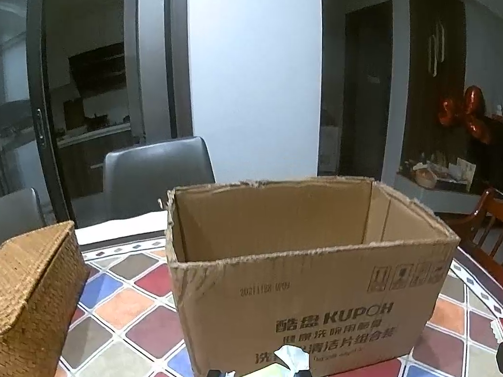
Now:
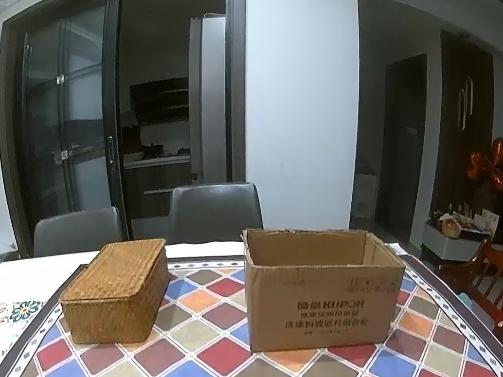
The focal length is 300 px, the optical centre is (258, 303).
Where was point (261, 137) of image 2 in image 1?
[209, 86]
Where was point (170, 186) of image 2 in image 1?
hidden
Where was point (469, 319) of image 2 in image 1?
[502, 299]
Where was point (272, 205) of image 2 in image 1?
[226, 162]
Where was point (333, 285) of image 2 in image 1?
[343, 282]
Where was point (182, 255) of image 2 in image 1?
[107, 237]
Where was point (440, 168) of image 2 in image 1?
[411, 116]
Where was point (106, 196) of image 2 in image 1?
[41, 179]
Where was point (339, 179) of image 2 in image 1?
[302, 127]
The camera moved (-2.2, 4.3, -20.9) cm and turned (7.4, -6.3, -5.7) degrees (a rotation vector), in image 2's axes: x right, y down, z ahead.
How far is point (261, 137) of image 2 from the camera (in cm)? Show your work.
Same point in image 1: (209, 86)
Lens distortion: too large to triangulate
Estimated depth ≈ 134.8 cm
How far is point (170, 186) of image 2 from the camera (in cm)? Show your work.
Same point in image 1: hidden, so can't triangulate
Estimated depth ≈ 326.1 cm
